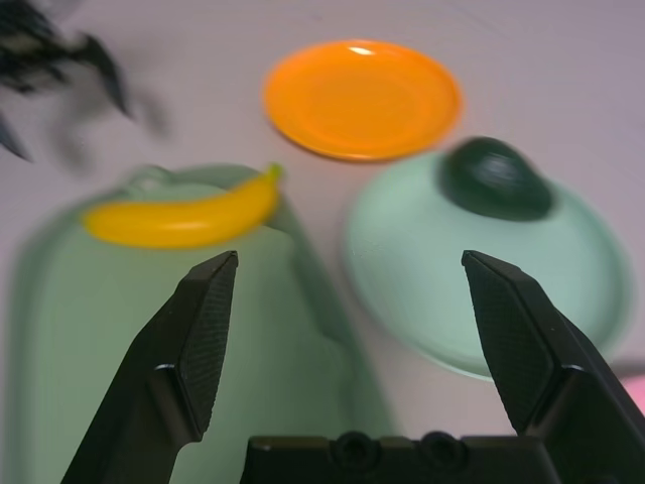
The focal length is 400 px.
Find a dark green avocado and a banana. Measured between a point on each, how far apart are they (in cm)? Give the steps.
Dark green avocado: at (487, 176), depth ≈ 29.7 cm
Banana: at (209, 221), depth ≈ 29.3 cm
Difference across the image ≈ 21.0 cm
Depth difference = 29.7 - 29.3 = 0.4 cm
Total distance = √(difference across the image² + depth difference²) = √(21.0² + 0.4²) = 21.0 cm
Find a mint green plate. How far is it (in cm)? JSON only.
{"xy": [408, 236], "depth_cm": 30.5}
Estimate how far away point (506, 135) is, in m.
0.38
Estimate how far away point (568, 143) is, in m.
0.38
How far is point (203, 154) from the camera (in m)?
0.36
